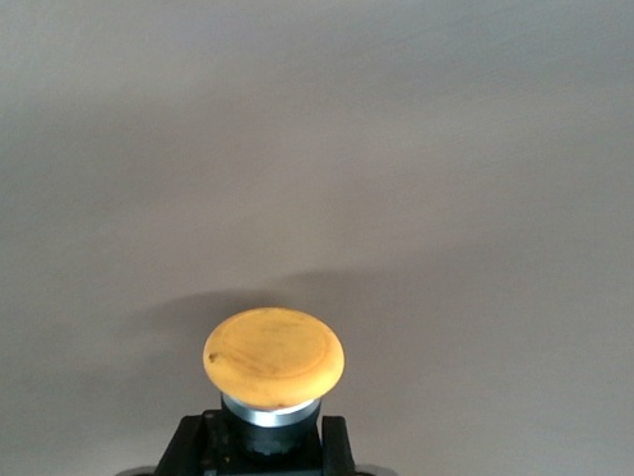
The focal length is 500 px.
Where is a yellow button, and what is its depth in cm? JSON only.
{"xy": [272, 356], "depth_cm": 13.1}
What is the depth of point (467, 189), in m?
0.17
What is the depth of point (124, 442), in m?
0.20
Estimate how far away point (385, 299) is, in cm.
18.4
